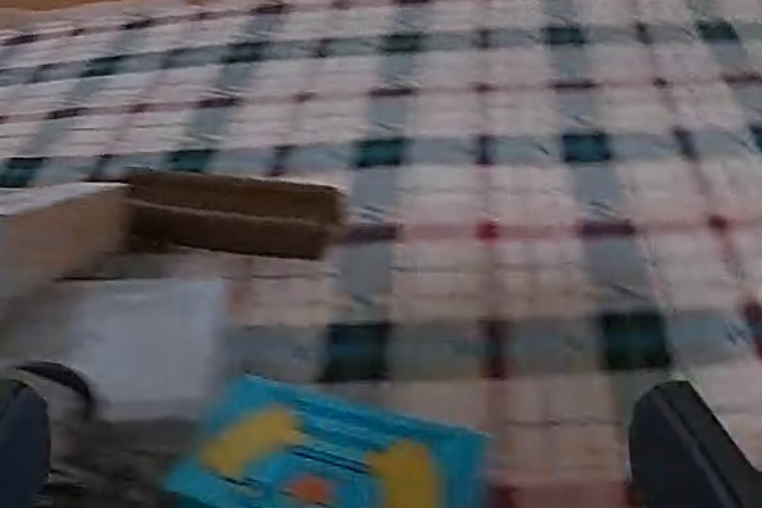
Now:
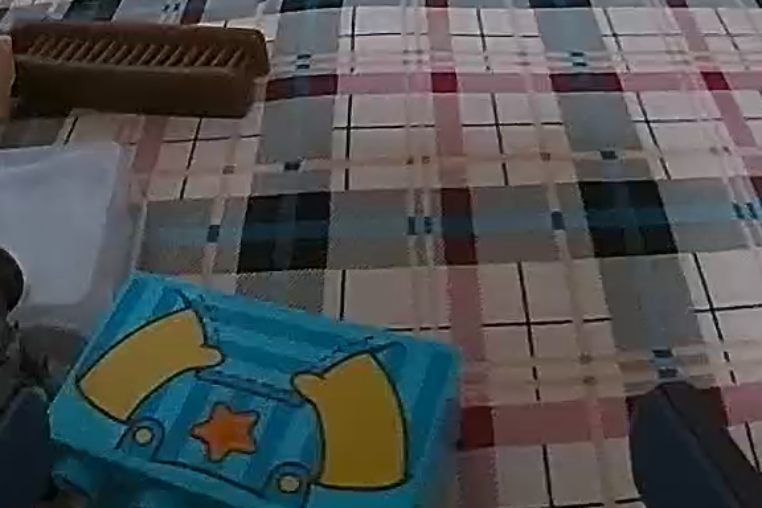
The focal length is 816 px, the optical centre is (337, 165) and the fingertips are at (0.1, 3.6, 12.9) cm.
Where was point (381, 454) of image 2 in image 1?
out of view
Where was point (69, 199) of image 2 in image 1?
[180, 322]
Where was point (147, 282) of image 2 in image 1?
[254, 383]
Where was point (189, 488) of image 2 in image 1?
out of view
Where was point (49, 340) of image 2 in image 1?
[170, 427]
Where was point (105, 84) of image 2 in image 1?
[205, 228]
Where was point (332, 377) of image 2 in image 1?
[392, 453]
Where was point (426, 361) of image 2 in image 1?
[463, 446]
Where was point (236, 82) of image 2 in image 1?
[315, 230]
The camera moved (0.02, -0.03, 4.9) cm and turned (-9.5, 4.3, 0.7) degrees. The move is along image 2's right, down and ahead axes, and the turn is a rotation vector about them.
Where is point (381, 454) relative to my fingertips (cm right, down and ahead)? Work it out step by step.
Match in image 1: out of view, so can't triangulate
Estimated depth ≈ 11.7 cm
Right of the camera ≈ 0.7 cm
Down from the camera ≈ 4.3 cm
Offset = (right, down, depth) − fingertips = (0.7, 4.3, 11.7) − (0.1, 3.6, 12.9) = (0.6, 0.7, -1.2) cm
If I closed now, would that point be between the fingertips? yes
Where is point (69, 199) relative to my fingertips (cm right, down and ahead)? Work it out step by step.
Match in image 1: (180, 322)
Lens distortion: too large to triangulate
Estimated depth ≈ 17.8 cm
Right of the camera ≈ -6.1 cm
Down from the camera ≈ 0.8 cm
Offset = (right, down, depth) − fingertips = (-6.1, 0.8, 17.8) − (0.1, 3.6, 12.9) = (-6.2, -2.8, 4.9) cm
If I closed now, would that point be between the fingertips? no
